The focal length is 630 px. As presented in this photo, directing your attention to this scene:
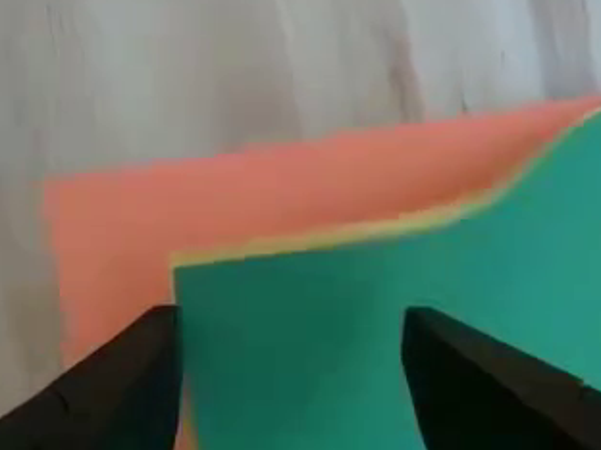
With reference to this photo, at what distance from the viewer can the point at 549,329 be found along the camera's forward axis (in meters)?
0.231

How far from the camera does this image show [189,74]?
15.6cm

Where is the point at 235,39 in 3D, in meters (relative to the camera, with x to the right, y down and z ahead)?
(-0.017, -0.049, 0.163)

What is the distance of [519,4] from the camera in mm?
222

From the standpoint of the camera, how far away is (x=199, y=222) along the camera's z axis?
157 mm

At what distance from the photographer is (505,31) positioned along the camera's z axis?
0.218 metres

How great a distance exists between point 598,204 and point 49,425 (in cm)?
23.2

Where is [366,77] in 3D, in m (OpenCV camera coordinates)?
(0.019, -0.043, 0.186)

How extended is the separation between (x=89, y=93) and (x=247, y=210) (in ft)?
0.162

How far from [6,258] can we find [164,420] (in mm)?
67

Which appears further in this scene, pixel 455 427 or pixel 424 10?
pixel 424 10

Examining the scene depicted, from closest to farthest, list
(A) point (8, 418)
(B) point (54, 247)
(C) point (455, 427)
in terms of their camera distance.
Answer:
(A) point (8, 418) < (C) point (455, 427) < (B) point (54, 247)

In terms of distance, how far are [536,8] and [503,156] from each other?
0.056 meters

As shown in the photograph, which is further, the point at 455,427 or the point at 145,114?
the point at 145,114

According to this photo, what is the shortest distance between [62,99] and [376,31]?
0.313 ft

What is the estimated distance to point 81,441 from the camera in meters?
0.058

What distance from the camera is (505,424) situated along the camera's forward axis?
2.99 inches

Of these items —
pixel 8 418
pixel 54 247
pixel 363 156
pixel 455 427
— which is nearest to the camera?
pixel 8 418

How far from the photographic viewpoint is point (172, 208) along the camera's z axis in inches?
6.02

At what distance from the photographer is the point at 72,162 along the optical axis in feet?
0.457

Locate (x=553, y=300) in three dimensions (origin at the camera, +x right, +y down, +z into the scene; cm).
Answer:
(9.0, 2.7, 23.3)

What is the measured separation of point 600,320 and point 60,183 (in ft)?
0.667

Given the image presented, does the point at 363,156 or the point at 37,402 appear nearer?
the point at 37,402
